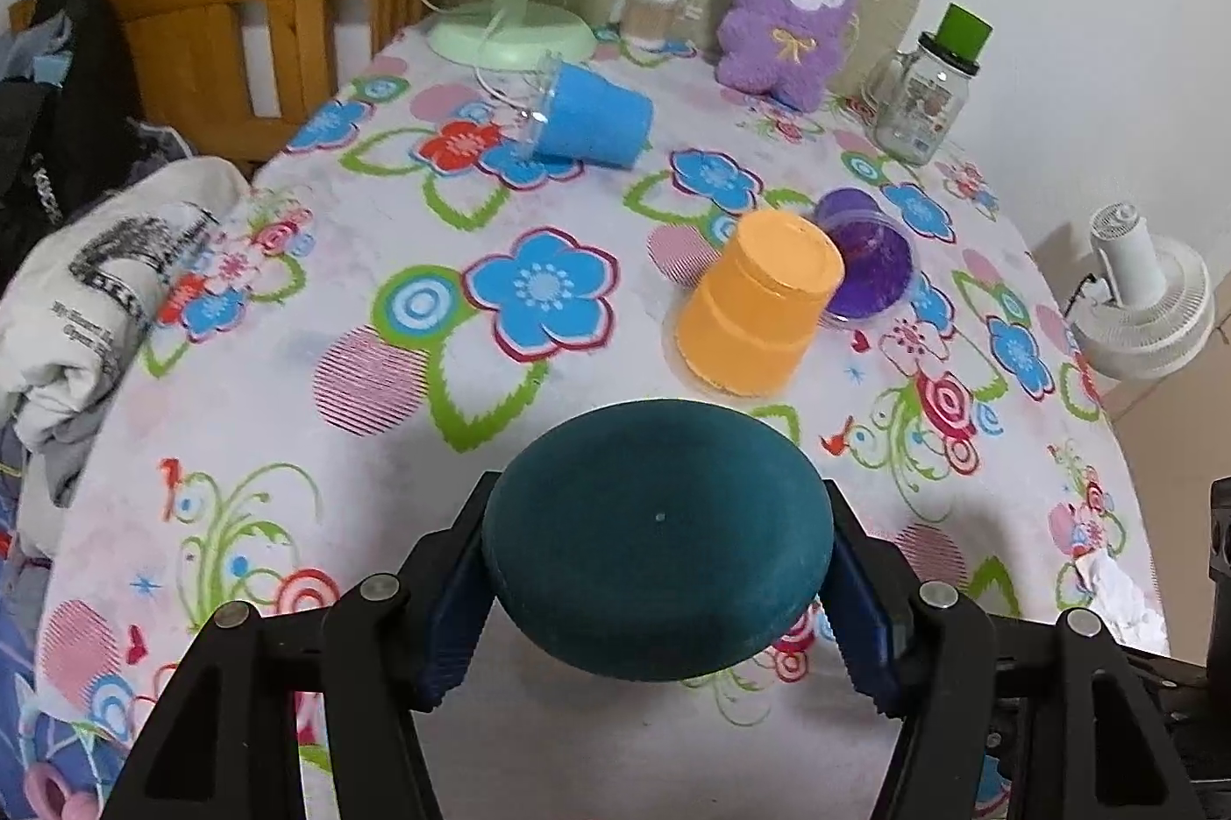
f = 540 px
Which way in the image, up or down, should the robot move the blue cup @ (x=593, y=120) to put it at the orange cup @ (x=748, y=321)?
Options: up | down
down
Is the measured width of the orange cup @ (x=748, y=321) above 0.12 m?
Options: Yes | No
No
